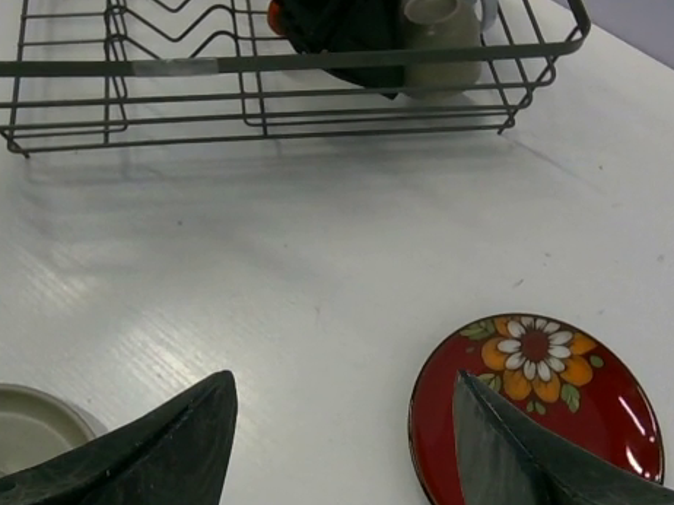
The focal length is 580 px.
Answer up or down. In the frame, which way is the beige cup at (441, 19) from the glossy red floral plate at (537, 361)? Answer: up
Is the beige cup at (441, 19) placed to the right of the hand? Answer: yes
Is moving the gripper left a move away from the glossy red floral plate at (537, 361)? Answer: yes
